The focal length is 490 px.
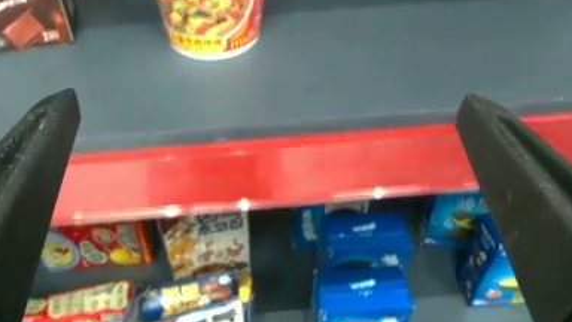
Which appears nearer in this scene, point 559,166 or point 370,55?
point 559,166

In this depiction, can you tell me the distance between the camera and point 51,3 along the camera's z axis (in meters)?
0.29

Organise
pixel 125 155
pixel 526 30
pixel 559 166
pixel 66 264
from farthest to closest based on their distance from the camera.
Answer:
pixel 66 264
pixel 526 30
pixel 125 155
pixel 559 166

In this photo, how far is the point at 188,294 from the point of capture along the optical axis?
45.2cm

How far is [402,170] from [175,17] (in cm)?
16.2

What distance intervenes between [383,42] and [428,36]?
34mm

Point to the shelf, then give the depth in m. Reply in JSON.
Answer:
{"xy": [245, 166], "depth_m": 0.273}

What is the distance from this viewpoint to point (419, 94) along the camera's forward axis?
304 millimetres

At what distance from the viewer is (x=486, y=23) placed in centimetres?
36.7

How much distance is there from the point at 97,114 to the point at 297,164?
0.12m

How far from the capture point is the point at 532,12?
0.38m

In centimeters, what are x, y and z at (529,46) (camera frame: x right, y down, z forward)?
(16.3, -7.8, 34.8)

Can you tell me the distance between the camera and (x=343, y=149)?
281mm

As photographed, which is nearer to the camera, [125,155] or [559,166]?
[559,166]

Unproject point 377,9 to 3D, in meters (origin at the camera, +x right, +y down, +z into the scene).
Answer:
(0.068, -0.113, 0.373)

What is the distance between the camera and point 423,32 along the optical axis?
353mm

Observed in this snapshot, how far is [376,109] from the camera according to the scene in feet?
0.95

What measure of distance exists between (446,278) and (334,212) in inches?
7.64
